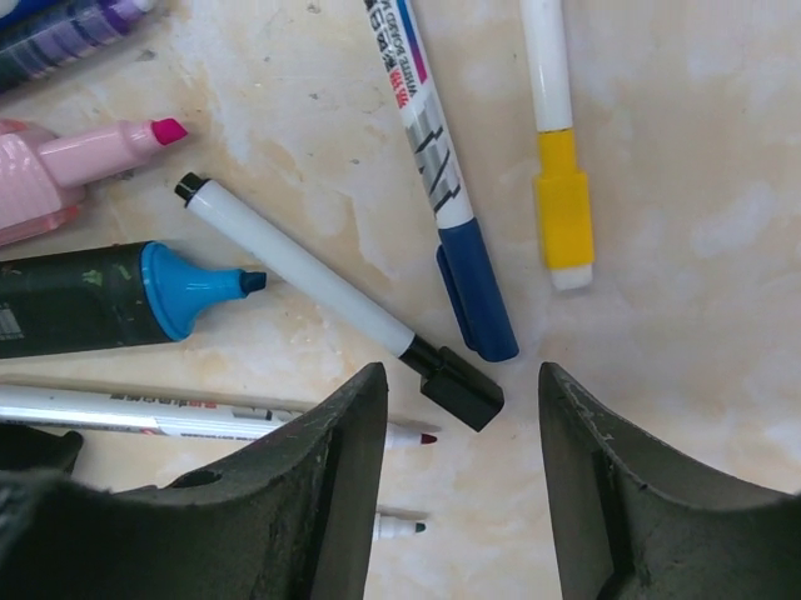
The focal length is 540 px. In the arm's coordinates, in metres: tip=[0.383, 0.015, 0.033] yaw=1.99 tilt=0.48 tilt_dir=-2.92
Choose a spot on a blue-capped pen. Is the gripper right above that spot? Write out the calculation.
Blue-capped pen: pixel (478, 294)
Going straight down, the gripper lands at: (459, 359)
Offset right in the image ≈ 0.005 m
Offset up in the image ≈ 0.022 m
Image right, in the arm's axes = (cos(yaw), sin(yaw)) = (cos(1.99), sin(1.99)) = (-0.407, 0.913)
Image up, in the arm's axes = (-sin(yaw), cos(yaw)) = (-0.913, -0.407)
Move = offset right × image right + offset up × image up = 0.005 × (-0.407, 0.913) + 0.022 × (-0.913, -0.407) = (-0.022, -0.004) m
Target = tip + move = (0.383, 0.015) + (-0.022, -0.004) = (0.361, 0.011) m
Distance to move = √((-0.022)² + (-0.004)²) = 0.022 m
Lined up (within 0.02 m)? 0.022 ≥ 0.02, so no
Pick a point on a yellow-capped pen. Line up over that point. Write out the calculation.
Yellow-capped pen: pixel (563, 219)
Going straight down, the gripper lands at: (459, 359)
Offset right in the image ≈ 0.027 m
Offset up in the image ≈ 0.043 m
Image right, in the arm's axes = (cos(yaw), sin(yaw)) = (cos(1.99), sin(1.99)) = (-0.407, 0.913)
Image up, in the arm's axes = (-sin(yaw), cos(yaw)) = (-0.913, -0.407)
Move = offset right × image right + offset up × image up = 0.027 × (-0.407, 0.913) + 0.043 × (-0.913, -0.407) = (-0.050, 0.007) m
Target = tip + move = (0.383, 0.015) + (-0.050, 0.007) = (0.333, 0.022) m
Distance to move = √((-0.050)² + 0.007²) = 0.050 m
Lined up before moving (within 0.02 m)? 0.050 ≥ 0.02, so no
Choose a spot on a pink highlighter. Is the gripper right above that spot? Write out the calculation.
Pink highlighter: pixel (59, 169)
Going straight down, the gripper lands at: (459, 359)
Offset right in the image ≈ -0.093 m
Offset up in the image ≈ 0.057 m
Image right, in the arm's axes = (cos(yaw), sin(yaw)) = (cos(1.99), sin(1.99)) = (-0.407, 0.913)
Image up, in the arm's axes = (-sin(yaw), cos(yaw)) = (-0.913, -0.407)
Move = offset right × image right + offset up × image up = -0.093 × (-0.407, 0.913) + 0.057 × (-0.913, -0.407) = (-0.014, -0.108) m
Target = tip + move = (0.383, 0.015) + (-0.014, -0.108) = (0.369, -0.093) m
Distance to move = √((-0.014)² + (-0.108)²) = 0.109 m
Lined up (within 0.02 m)? 0.109 ≥ 0.02, so no
